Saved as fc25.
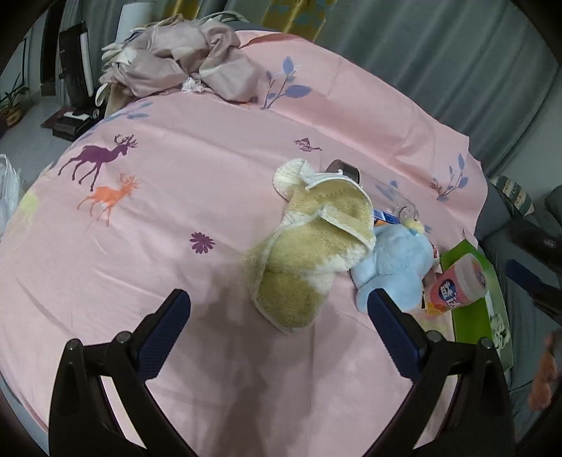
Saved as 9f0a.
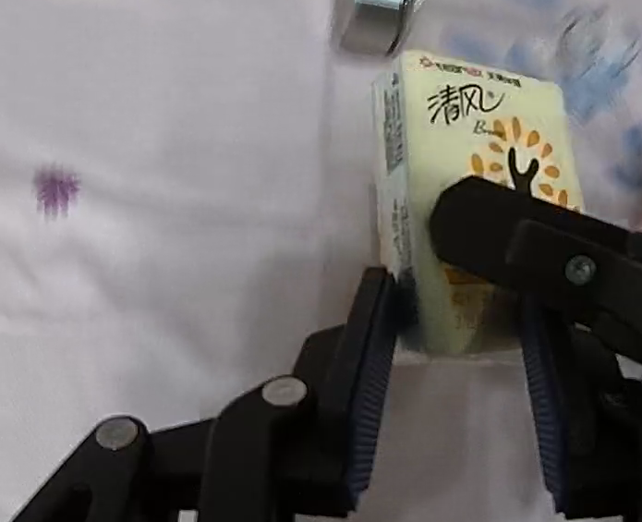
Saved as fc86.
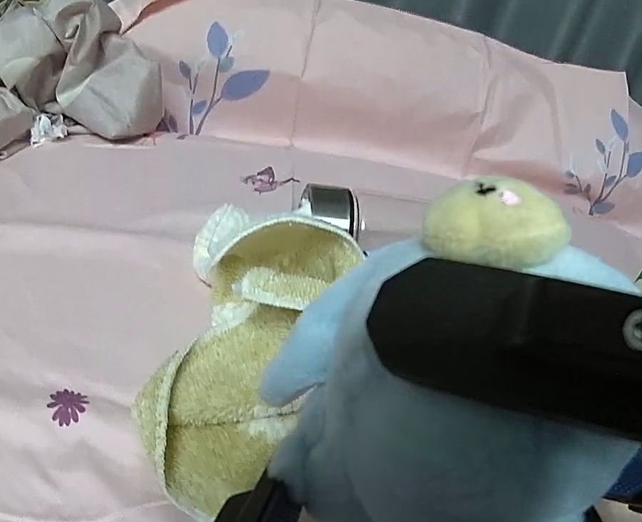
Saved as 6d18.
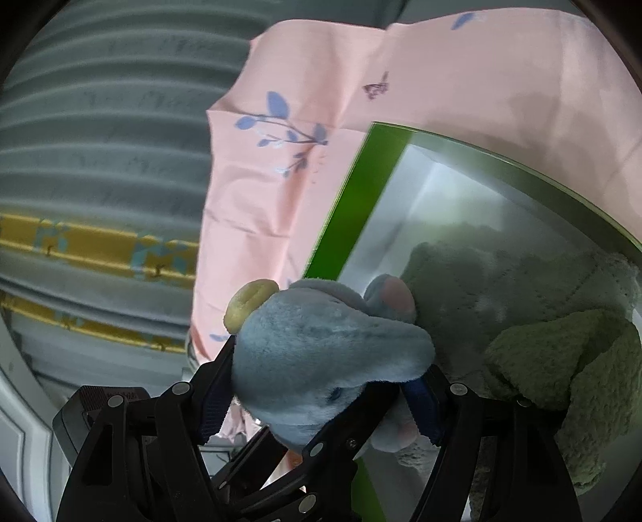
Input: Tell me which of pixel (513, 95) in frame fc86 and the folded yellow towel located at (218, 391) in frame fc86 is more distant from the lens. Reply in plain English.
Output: In terms of distance to the camera, between pixel (513, 95) in frame fc86 and the folded yellow towel located at (218, 391) in frame fc86 the larger belongs to pixel (513, 95) in frame fc86.
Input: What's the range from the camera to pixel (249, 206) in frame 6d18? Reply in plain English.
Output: Measured from the camera, pixel (249, 206) in frame 6d18 is 50.0 centimeters away.
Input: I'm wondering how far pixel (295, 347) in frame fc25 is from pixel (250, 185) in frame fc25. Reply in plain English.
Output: Measured in 3D, the distance from pixel (250, 185) in frame fc25 to pixel (295, 347) in frame fc25 is 20.0 centimeters.
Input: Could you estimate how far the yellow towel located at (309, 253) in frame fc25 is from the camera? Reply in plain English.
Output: The yellow towel located at (309, 253) in frame fc25 has a depth from the camera of 21.2 centimeters.
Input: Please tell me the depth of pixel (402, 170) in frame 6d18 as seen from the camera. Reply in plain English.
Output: Pixel (402, 170) in frame 6d18 lies at roughly 17.7 centimeters from the camera.
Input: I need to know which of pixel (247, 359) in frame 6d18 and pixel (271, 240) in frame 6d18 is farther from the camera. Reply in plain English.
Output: Out of pixel (247, 359) in frame 6d18 and pixel (271, 240) in frame 6d18, the one further from the camera is pixel (271, 240) in frame 6d18.
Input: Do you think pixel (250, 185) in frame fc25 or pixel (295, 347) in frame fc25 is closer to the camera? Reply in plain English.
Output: Of pixel (250, 185) in frame fc25 and pixel (295, 347) in frame fc25, the shallower in depth is pixel (295, 347) in frame fc25.
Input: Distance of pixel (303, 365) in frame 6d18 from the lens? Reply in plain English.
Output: The camera sees pixel (303, 365) in frame 6d18 at a depth of 7.9 centimeters.
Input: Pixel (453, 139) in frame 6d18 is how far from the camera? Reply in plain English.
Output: Pixel (453, 139) in frame 6d18 sits 8.8 centimeters from the camera.
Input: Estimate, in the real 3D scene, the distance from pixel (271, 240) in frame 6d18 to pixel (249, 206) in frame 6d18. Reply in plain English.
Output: Pixel (271, 240) in frame 6d18 and pixel (249, 206) in frame 6d18 are 9.2 centimeters apart.
